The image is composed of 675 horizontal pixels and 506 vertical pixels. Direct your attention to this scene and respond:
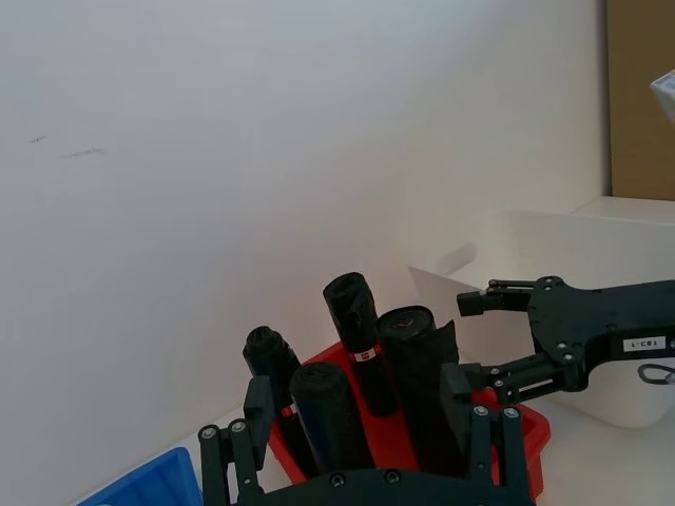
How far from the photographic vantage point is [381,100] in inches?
22.01

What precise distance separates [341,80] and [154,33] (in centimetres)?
21.9

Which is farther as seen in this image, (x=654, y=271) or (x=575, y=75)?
(x=575, y=75)

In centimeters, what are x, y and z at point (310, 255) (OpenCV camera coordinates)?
(-3.8, 1.0, 55.0)

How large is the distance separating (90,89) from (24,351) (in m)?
0.270

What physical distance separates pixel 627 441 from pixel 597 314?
17.7cm

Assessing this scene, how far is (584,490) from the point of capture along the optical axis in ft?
1.058

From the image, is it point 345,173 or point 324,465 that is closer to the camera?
point 324,465

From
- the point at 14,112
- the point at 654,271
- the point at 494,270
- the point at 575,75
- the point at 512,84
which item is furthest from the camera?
the point at 575,75

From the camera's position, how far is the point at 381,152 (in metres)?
0.573

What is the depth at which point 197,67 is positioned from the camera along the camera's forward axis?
1.467ft

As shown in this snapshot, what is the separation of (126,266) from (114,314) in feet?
0.179

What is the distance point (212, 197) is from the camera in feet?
1.566

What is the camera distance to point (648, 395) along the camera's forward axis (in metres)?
0.330

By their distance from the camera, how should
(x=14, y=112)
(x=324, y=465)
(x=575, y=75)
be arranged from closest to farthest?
(x=324, y=465) → (x=14, y=112) → (x=575, y=75)

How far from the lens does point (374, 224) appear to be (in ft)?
1.930

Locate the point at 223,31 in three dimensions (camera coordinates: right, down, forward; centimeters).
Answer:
(-12.8, -23.8, 45.3)

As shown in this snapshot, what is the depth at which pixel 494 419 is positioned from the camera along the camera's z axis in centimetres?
15.4

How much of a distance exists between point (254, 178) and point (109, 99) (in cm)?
16.8

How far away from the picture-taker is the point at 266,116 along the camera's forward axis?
1.611ft

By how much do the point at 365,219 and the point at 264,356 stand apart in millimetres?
283

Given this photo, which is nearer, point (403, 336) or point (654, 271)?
point (403, 336)

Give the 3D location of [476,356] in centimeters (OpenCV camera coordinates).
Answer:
(15.9, 12.7, 48.2)
